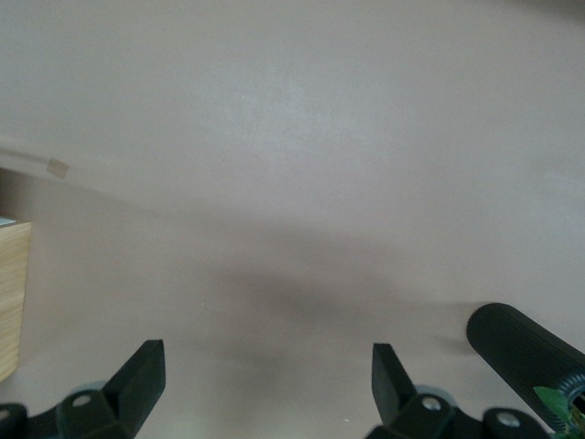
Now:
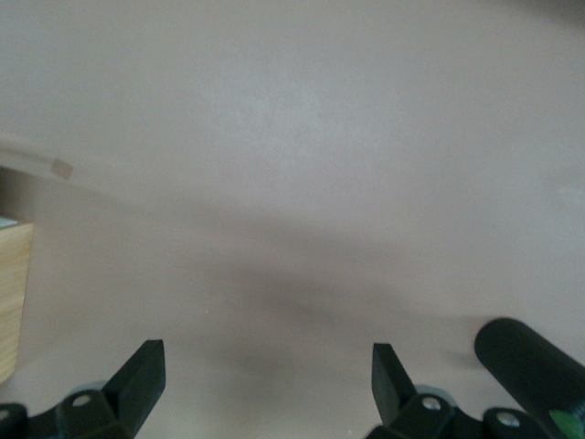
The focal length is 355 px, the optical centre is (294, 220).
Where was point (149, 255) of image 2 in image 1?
[145, 251]
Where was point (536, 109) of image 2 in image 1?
[518, 97]
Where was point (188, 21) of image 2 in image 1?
[177, 21]
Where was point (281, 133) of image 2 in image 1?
[270, 127]
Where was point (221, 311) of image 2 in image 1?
[217, 304]
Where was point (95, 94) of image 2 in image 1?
[88, 94]
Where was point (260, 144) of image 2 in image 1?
[250, 138]
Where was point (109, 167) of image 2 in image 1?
[103, 166]
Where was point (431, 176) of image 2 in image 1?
[419, 165]
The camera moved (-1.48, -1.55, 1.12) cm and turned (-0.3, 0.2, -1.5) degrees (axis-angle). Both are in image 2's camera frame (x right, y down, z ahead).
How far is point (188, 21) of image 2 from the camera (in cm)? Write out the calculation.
Same point in image 1: (177, 21)
Lens distortion: small
Corrected for the turn = (177, 21) rotated by (0.3, -0.2, 1.5) degrees = (181, 15)
Parallax in x = 181 - 188 = -7 px, too small to triangulate
Depth by eye ≈ 48.6 cm
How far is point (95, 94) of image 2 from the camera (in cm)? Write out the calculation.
Same point in image 1: (88, 94)
Lens distortion: small
Corrected for the turn = (88, 94) rotated by (0.3, -0.2, 1.5) degrees = (89, 86)
Parallax in y = 86 - 94 = -8 px, too small to triangulate
Depth by eye ≈ 49.9 cm
